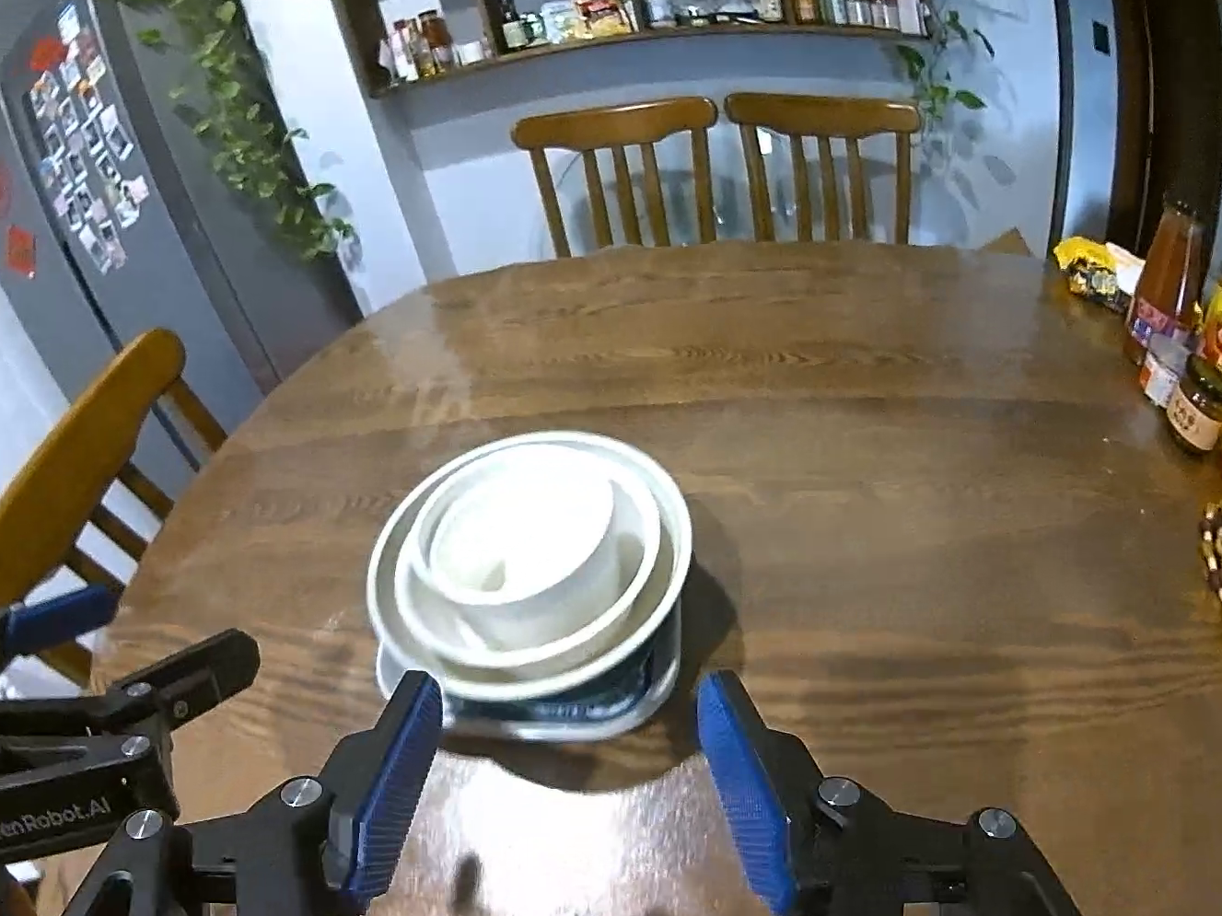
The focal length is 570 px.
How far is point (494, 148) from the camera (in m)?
1.183
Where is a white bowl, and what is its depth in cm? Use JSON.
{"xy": [657, 601], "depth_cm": 21.1}
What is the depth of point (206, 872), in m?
0.062
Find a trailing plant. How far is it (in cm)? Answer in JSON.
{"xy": [252, 152], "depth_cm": 90.7}
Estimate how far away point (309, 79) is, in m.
0.902
